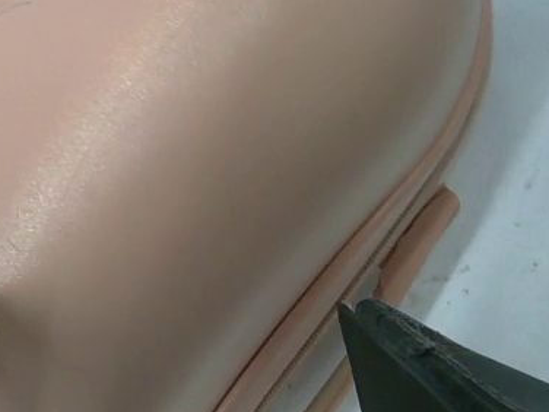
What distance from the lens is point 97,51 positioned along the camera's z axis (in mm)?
132

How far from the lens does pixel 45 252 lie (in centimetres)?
12.6

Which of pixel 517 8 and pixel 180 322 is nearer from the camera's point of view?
pixel 180 322

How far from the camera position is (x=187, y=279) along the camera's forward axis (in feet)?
0.428

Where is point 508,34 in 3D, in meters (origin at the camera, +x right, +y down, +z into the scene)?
(0.119, -0.088, 0.348)

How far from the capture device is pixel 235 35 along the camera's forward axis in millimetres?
127

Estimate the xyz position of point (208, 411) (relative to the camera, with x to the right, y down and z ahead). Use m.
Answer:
(-0.016, 0.049, 0.146)

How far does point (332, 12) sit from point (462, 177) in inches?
9.09

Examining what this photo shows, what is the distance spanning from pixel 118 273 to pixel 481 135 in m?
0.262

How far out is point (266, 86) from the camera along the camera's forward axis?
128 millimetres

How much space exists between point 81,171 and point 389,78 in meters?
0.067

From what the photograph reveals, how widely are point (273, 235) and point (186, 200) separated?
21 millimetres

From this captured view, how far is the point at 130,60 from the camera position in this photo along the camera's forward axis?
0.130 meters

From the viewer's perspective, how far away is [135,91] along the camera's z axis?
0.421 feet

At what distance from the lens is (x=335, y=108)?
134 millimetres

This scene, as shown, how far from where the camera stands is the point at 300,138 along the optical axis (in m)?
0.132

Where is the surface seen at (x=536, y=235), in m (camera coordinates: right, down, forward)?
(0.127, 0.015, 0.330)

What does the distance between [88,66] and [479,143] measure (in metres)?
0.256

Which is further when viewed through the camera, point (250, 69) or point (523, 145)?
point (523, 145)

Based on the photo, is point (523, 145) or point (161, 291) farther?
point (523, 145)
